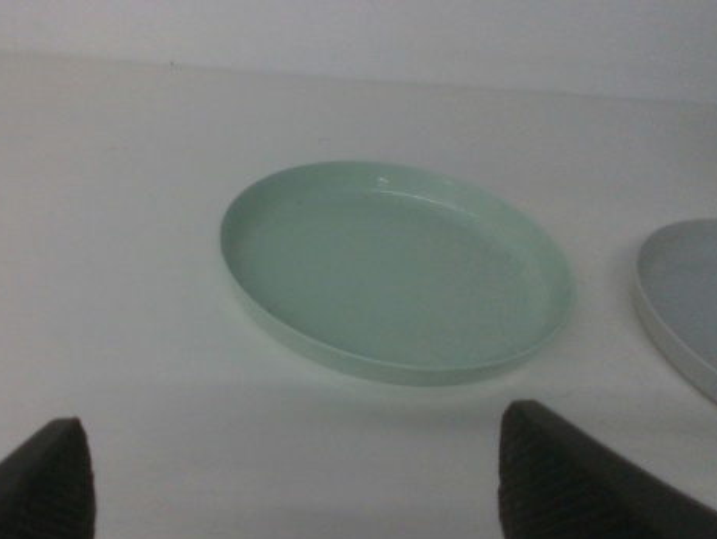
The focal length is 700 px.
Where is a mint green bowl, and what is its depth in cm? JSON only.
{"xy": [399, 277], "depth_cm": 37.6}
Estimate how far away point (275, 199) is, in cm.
41.9
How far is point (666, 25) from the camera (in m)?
0.59
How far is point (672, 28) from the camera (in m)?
0.59
